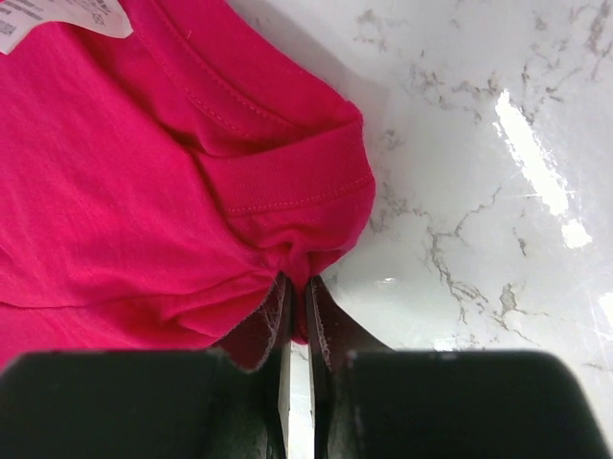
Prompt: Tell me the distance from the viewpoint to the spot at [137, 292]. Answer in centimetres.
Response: It's about 17.8 centimetres away.

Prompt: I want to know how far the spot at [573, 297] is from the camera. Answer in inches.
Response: The depth is 4.8 inches.

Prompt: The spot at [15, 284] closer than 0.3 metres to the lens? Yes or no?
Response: Yes

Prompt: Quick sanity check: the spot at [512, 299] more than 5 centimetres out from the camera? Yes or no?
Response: Yes

